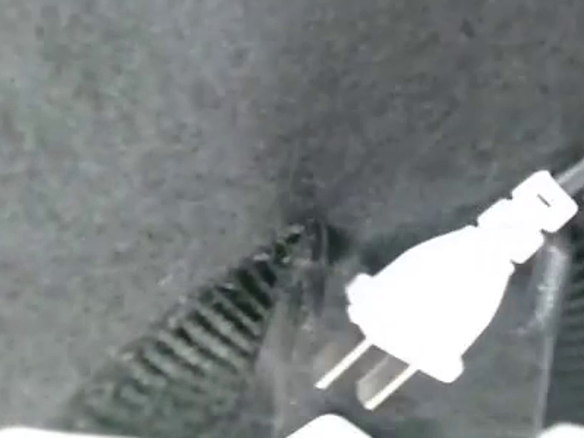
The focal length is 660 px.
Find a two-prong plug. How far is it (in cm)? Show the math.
Location: (432, 298)
Edge pixels: (418, 245), (473, 343)
Size in pixels = sqrt((473 - 418)^2 + (343 - 245)^2) = 112 px
True size ≈ 2.2 cm
Distance from the camera = focal length * true size / size in pixels = 660 * 2.2 / 112 = 13.0 cm
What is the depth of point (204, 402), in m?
0.09
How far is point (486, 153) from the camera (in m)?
0.12
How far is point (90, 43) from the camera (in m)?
0.11
